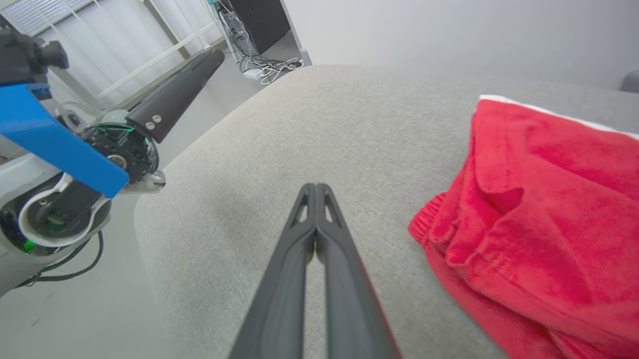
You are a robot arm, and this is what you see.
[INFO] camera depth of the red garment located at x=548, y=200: 12.5 centimetres
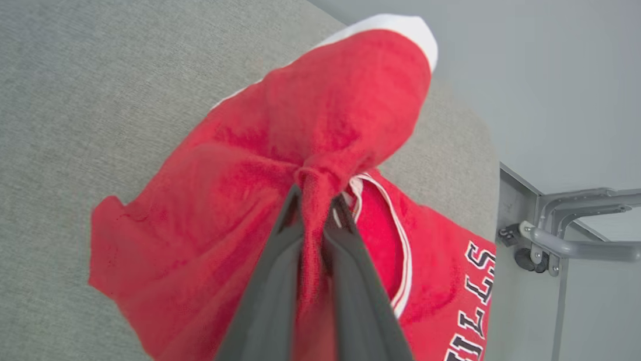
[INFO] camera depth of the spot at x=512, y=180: 87.9 centimetres
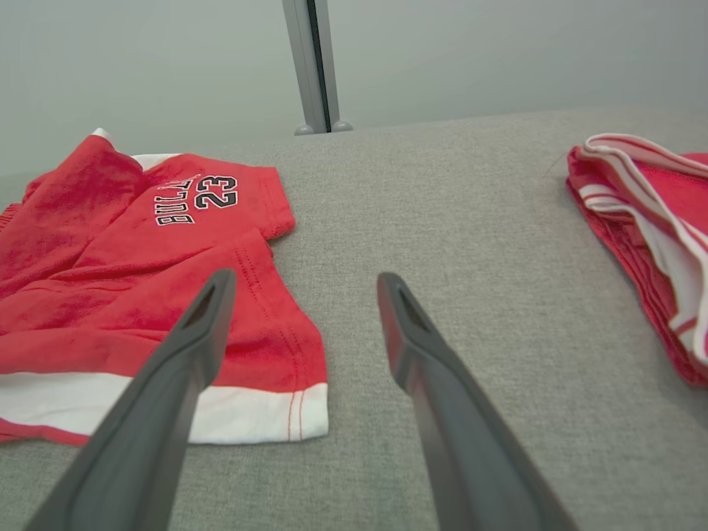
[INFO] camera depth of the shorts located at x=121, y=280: 21.2 centimetres
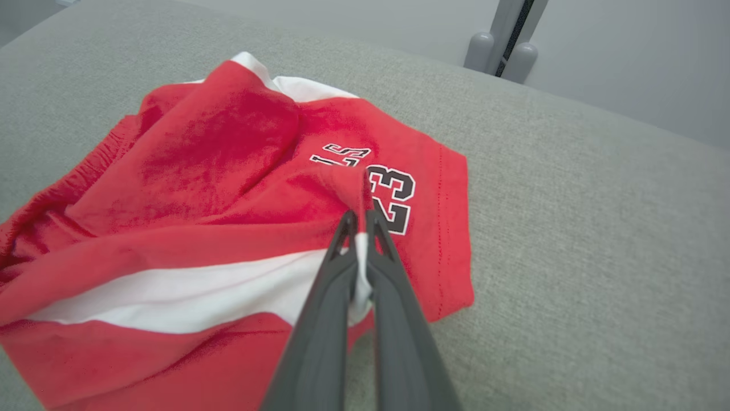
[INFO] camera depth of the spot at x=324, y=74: 24.9 centimetres
